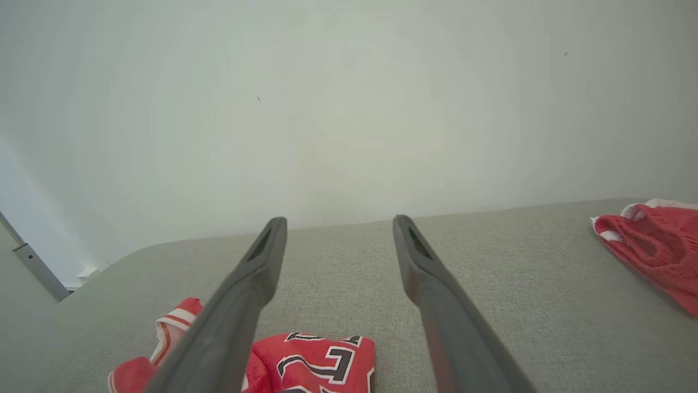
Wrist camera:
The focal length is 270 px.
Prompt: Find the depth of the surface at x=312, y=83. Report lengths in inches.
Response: Around 21.0 in.

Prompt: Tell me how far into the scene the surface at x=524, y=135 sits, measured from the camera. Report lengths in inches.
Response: Around 19.5 in.

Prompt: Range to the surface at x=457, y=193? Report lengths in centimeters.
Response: Around 56.9 cm.

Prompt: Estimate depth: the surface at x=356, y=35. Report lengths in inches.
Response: Around 19.0 in.

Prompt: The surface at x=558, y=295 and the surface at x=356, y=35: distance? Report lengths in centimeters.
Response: Around 50.1 cm.

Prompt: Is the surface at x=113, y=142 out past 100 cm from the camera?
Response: No.

